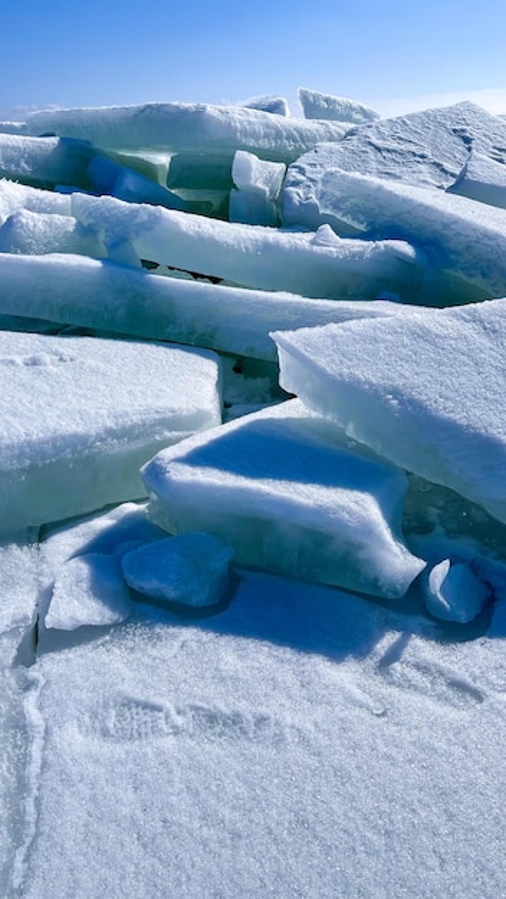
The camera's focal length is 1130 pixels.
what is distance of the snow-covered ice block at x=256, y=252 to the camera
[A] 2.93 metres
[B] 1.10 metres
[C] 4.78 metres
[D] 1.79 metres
C
